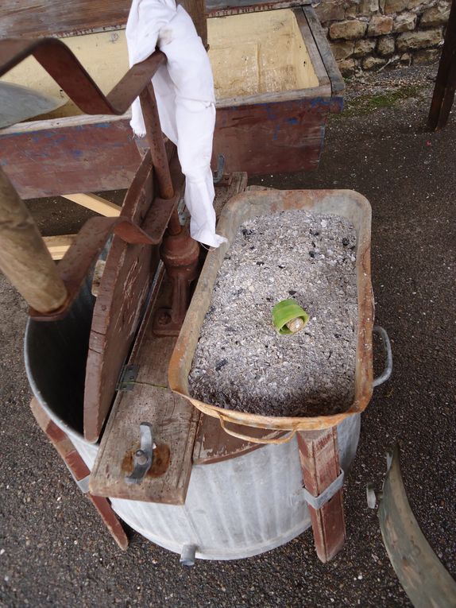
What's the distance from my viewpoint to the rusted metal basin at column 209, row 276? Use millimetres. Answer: 1133mm
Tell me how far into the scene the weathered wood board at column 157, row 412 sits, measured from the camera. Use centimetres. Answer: 103.4cm
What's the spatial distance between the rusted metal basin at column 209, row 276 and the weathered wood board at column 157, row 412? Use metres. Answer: 0.242m
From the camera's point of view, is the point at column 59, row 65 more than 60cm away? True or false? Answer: True
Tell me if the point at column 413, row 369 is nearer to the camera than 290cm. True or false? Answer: True
